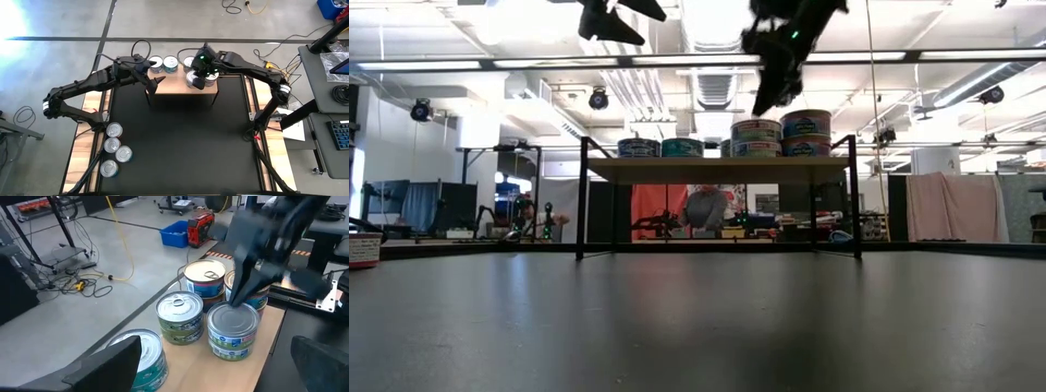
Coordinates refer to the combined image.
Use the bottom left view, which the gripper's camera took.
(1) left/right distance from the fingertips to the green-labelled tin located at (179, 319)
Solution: left 4.3 centimeters
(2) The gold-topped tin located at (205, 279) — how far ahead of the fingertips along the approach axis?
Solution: approximately 27.7 centimeters
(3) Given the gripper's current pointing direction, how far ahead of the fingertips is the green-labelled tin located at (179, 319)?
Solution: approximately 20.6 centimeters
